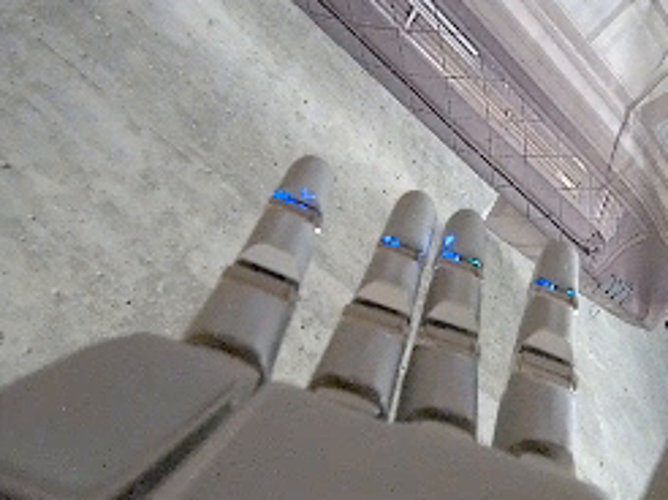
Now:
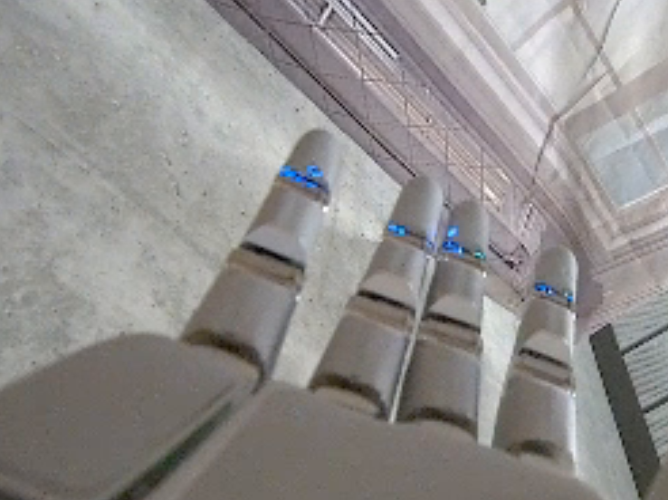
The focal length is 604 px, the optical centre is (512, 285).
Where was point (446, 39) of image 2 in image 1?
[524, 34]
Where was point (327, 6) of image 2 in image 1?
[412, 10]
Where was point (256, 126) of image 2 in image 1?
[347, 125]
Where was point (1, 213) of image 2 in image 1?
[143, 214]
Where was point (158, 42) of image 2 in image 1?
[262, 52]
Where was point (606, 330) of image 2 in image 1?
out of view
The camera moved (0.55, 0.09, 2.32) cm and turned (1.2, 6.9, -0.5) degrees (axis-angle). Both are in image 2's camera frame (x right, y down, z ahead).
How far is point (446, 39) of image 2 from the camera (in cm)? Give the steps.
Match in image 1: (524, 34)
Lens distortion: small, but non-square pixels can throw off triangulation
Estimated depth ≈ 66.7 cm
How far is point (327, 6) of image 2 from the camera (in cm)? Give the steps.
Match in image 1: (412, 10)
Lens distortion: small, but non-square pixels can throw off triangulation
Estimated depth ≈ 61.2 cm
